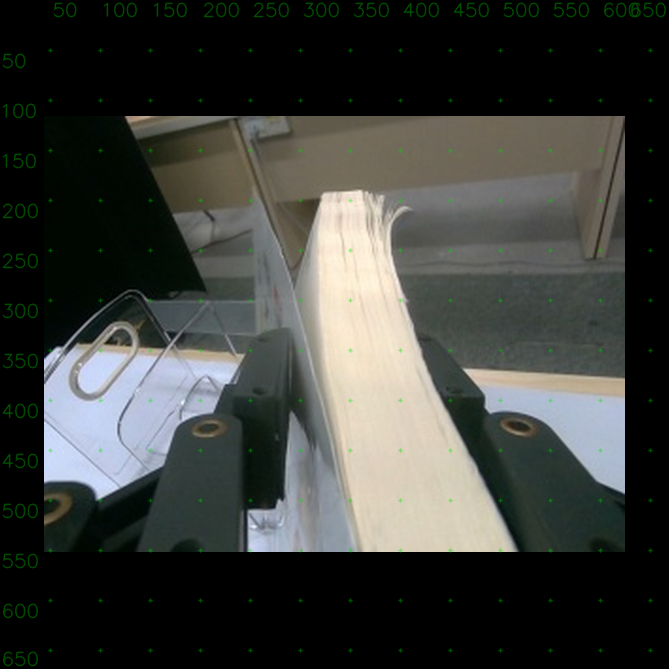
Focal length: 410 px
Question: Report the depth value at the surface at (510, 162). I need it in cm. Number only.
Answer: 133

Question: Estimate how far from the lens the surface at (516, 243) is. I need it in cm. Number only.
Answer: 166

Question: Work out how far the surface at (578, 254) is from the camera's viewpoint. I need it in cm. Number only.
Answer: 152

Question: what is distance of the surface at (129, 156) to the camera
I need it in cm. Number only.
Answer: 129

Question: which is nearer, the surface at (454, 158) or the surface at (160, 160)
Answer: surface at (454, 158)

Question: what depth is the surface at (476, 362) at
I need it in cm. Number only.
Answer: 126

